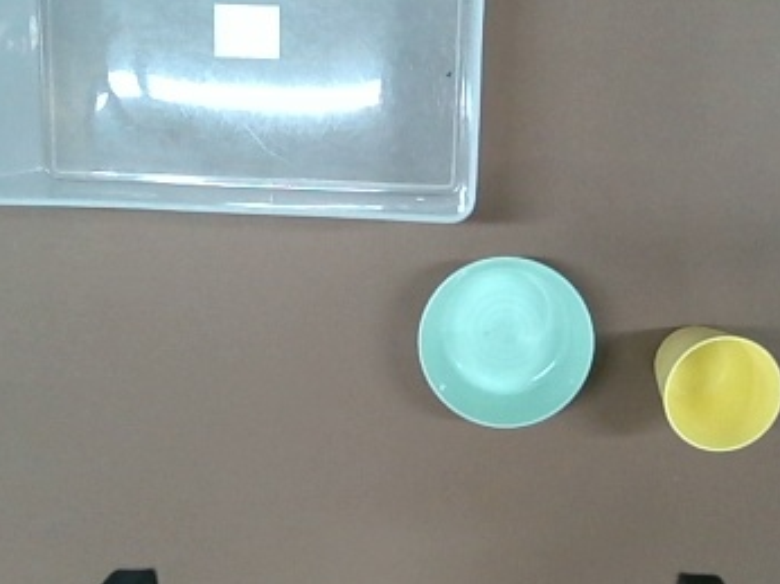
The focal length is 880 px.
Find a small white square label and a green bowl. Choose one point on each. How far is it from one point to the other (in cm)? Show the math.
Small white square label: pixel (246, 28), depth ≈ 60.3 cm
Green bowl: pixel (506, 330), depth ≈ 63.8 cm
Gap across the image ≈ 27.7 cm
Depth gap = 63.8 − 60.3 = 3.5 cm
Total distance = √(gap across the image² + depth gap²) = √(27.7² + 3.5²) = 27.9 cm
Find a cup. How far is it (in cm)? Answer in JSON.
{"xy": [722, 386], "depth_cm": 60.7}
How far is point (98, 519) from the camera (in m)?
0.665
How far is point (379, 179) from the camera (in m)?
0.620
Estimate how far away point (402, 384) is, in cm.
64.6
